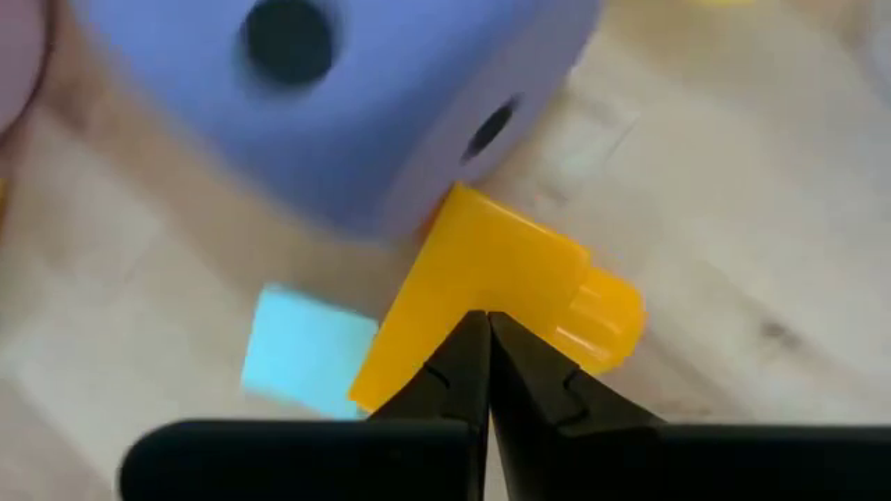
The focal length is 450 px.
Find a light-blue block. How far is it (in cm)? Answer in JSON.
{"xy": [311, 338], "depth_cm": 13.4}
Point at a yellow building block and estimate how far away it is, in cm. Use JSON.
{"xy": [496, 265], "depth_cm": 10.8}
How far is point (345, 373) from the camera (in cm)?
13.3
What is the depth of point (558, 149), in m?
0.128
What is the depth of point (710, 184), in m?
0.122
